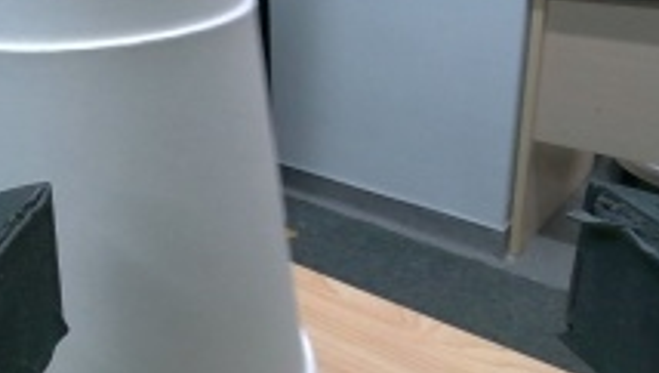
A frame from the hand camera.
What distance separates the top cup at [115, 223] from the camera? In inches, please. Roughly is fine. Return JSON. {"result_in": 5}
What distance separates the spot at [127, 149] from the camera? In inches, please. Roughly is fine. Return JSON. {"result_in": 5}
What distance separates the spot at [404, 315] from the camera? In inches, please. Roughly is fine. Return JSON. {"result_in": 24}
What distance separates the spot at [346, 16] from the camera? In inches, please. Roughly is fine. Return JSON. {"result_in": 68}
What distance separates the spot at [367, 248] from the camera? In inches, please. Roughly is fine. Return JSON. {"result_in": 71}
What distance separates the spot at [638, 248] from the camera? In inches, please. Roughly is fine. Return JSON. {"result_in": 3}
